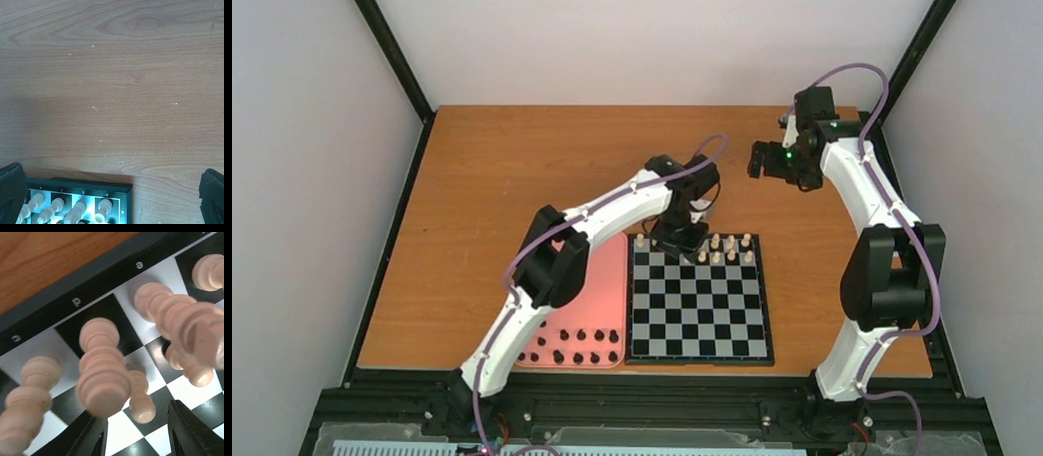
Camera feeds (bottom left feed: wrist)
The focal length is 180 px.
Shift the hand to face the small cream pawn seen at 142,401: how much over and up or down?
Move 0.1 centimetres to the right and 1.4 centimetres up to align with the small cream pawn seen at 142,401.
